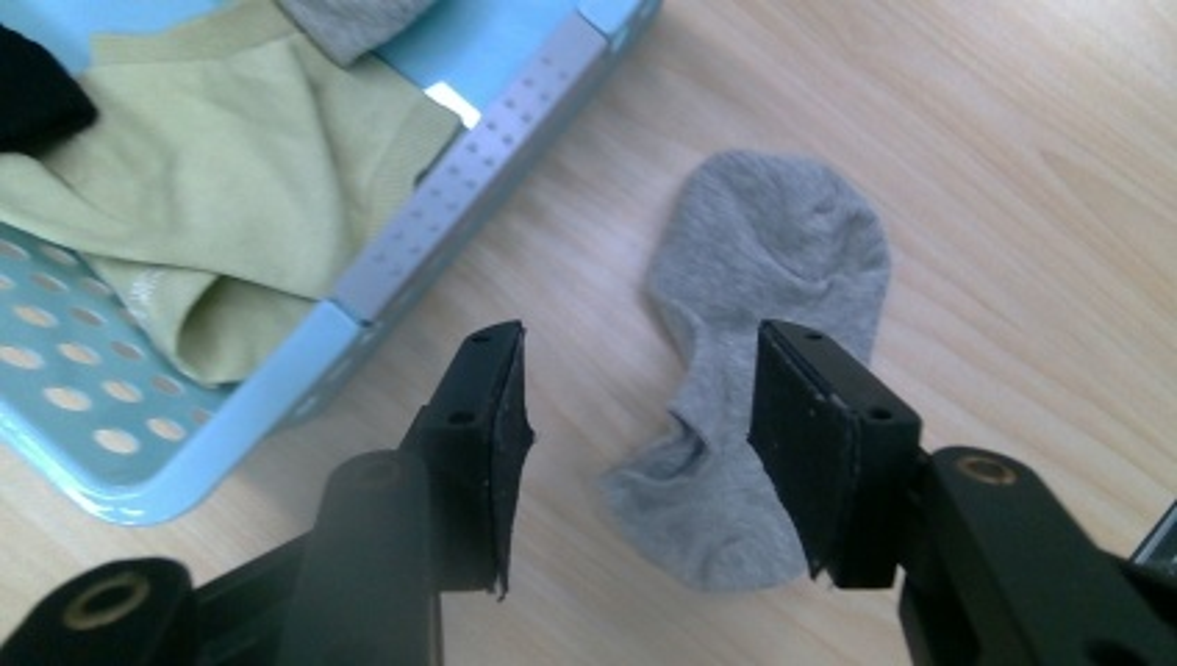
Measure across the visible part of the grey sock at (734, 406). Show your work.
Physical size ≈ 15.0 cm
Endpoints: (688, 582), (800, 158)
Size in pixels = √((800 − 688)² + (582 − 158)²) = 439 px
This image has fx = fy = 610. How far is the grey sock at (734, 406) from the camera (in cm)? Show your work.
Depth = focal length × physical size ÷ size in pixels = 610 × 15.0 ÷ 439 = 20.8 cm
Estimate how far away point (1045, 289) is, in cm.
21.1
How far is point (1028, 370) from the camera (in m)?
0.211
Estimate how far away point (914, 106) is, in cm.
21.2
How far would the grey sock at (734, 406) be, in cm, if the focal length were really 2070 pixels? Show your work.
Depth = focal length × physical size ÷ size in pixels = 2070 × 15.0 ÷ 439 = 70.7 cm
